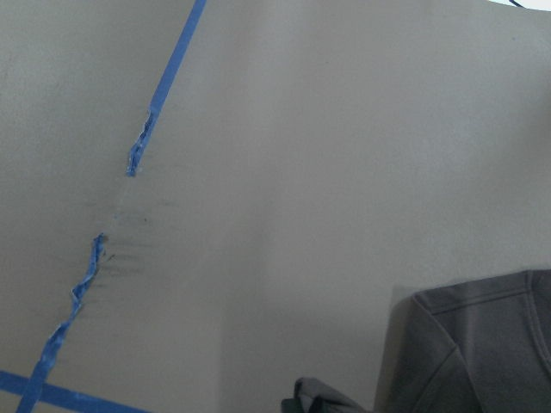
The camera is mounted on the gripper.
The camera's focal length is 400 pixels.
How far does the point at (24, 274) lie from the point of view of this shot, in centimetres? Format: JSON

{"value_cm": 25.8}

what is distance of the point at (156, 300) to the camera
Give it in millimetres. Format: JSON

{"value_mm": 257}

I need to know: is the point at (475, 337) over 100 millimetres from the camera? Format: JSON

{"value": true}

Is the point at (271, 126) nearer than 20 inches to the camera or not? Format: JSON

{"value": true}

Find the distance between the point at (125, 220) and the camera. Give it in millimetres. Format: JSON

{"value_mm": 275}

